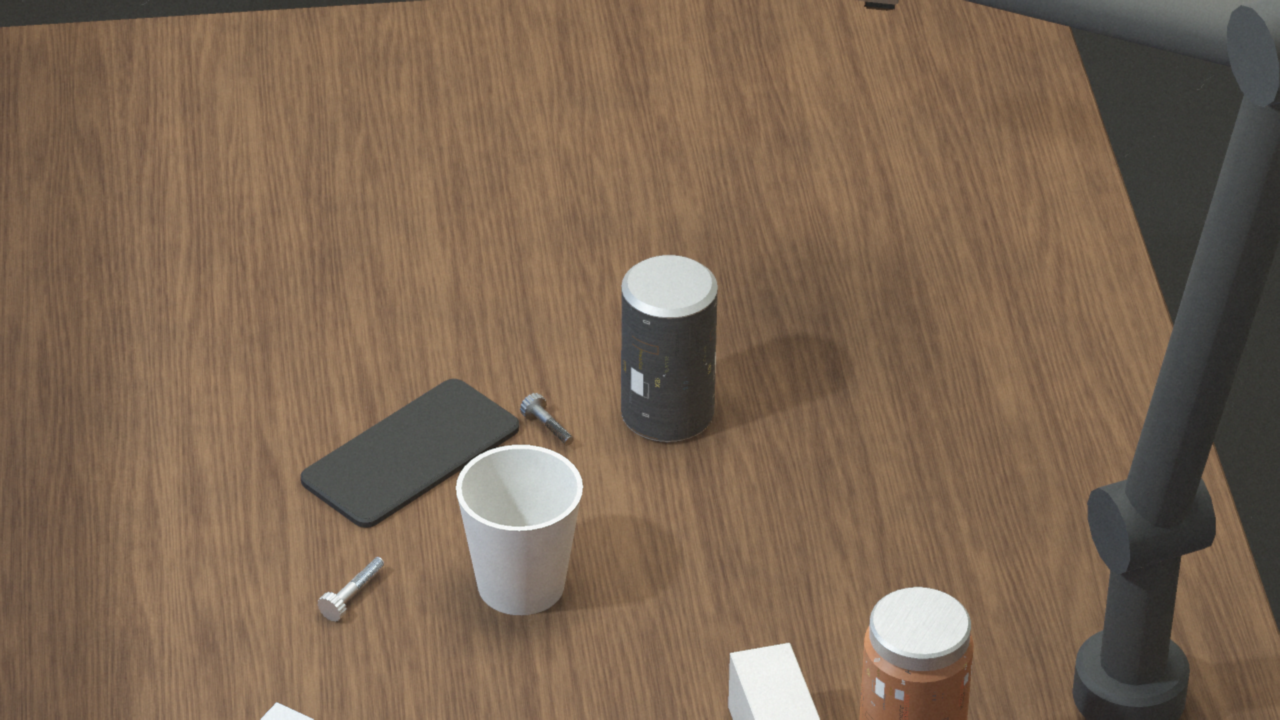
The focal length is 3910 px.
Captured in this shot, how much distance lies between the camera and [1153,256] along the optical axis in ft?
13.520

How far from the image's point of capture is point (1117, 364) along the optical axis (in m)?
2.814

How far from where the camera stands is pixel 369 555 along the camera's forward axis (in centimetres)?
265.7

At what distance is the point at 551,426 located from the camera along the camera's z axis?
2741 millimetres

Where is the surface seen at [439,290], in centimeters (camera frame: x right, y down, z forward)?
(-14.7, -5.1, 287.2)

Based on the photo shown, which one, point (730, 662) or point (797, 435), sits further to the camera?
point (797, 435)

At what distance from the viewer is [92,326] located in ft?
9.312

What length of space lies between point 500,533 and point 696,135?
56.2 cm

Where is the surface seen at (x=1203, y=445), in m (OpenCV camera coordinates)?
(0.341, 0.052, 2.365)

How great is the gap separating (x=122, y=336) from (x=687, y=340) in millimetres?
433

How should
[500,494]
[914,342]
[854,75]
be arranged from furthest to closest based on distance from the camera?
[854,75]
[914,342]
[500,494]

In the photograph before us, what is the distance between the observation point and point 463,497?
258.4 cm

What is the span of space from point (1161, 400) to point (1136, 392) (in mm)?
449

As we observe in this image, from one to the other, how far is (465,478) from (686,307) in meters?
0.203

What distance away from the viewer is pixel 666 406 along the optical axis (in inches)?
107.07

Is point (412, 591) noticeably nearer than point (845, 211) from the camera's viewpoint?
Yes

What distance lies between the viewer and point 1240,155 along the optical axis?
216.9 centimetres

